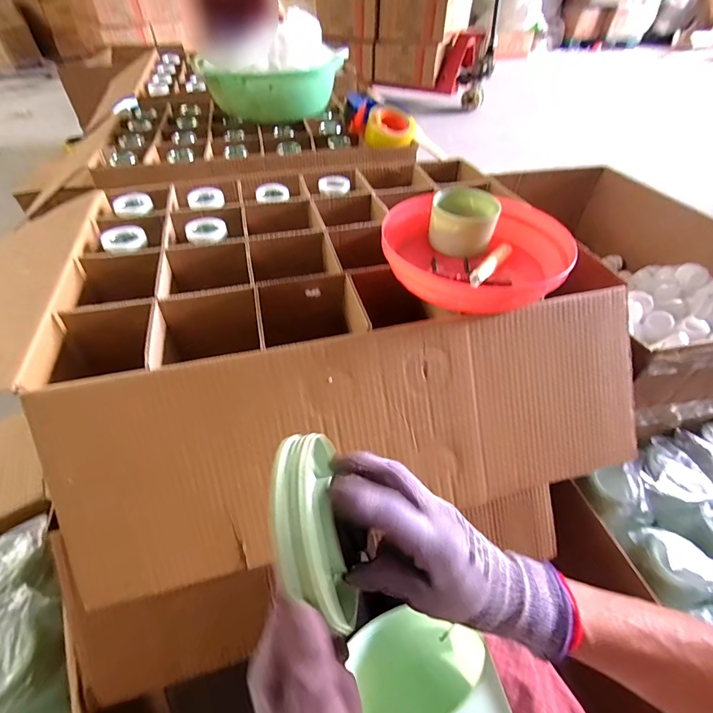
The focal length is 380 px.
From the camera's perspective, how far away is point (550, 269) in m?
0.482

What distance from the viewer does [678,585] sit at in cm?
56.1

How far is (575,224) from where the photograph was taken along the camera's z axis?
120.8 centimetres

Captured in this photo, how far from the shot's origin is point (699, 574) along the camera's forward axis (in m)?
0.574

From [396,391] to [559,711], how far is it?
336 mm

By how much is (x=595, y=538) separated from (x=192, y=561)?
0.603 metres

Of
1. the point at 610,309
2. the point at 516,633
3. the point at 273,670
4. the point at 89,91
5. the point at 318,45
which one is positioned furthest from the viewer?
the point at 89,91

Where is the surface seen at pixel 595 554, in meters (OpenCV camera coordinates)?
(0.382, 0.316, 0.609)

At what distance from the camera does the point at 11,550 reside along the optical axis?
55.6 cm

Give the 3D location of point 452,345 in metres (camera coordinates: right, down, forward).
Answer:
(0.108, -0.012, 0.429)

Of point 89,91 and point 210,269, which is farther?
point 89,91

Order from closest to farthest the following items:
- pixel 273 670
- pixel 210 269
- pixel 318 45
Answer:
pixel 273 670
pixel 210 269
pixel 318 45

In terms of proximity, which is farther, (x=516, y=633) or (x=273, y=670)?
(x=516, y=633)

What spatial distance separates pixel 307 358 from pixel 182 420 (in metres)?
0.137

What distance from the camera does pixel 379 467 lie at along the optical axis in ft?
0.882

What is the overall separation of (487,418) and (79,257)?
1.859 feet

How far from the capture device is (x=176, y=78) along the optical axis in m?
1.224

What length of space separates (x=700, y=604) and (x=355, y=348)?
627 millimetres

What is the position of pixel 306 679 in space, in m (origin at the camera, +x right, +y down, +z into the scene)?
(-0.026, 0.167, 0.197)

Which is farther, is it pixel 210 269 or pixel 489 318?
pixel 210 269

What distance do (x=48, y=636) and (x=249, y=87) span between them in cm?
102.9

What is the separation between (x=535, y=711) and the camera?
0.335 metres

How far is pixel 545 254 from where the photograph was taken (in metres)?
0.495
